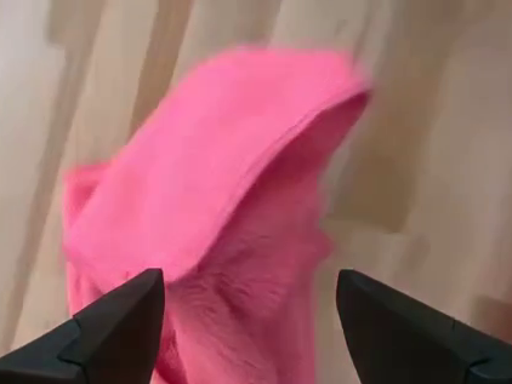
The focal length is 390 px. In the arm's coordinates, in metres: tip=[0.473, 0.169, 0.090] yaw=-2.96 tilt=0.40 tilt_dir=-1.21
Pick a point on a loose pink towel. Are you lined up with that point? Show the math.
Loose pink towel: pixel (217, 207)
Where the gripper would land: (255, 278)
Error right in the picture ≈ -0.012 m
Error up in the picture ≈ 0.025 m
Picture right, in the arm's axes = (cos(yaw), sin(yaw)) = (cos(-2.96), sin(-2.96)) = (-0.984, -0.181)
Picture up, in the arm's axes = (-sin(yaw), cos(yaw)) = (0.181, -0.984)
Move = error right * picture right + error up * picture up = -0.012 * (-0.984, -0.181) + 0.025 * (0.181, -0.984) = (0.016, -0.022) m
Goal = tip + move = (0.473, 0.169) + (0.016, -0.022) = (0.489, 0.147) m
Length of the move = sqrt(0.016^2 + (-0.022)^2) = 0.027 m
Lined up (within 0.02 m)? 0.027 >= 0.02, so no
